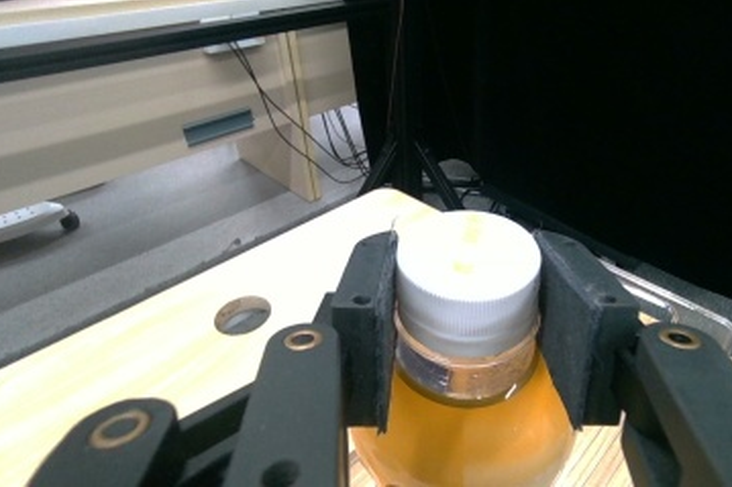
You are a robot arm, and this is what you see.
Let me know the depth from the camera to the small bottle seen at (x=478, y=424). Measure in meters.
0.089 meters
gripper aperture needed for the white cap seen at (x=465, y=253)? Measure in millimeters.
28 millimeters
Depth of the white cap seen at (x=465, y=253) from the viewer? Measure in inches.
3.7 inches
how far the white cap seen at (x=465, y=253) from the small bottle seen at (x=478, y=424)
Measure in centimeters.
3.5 centimeters
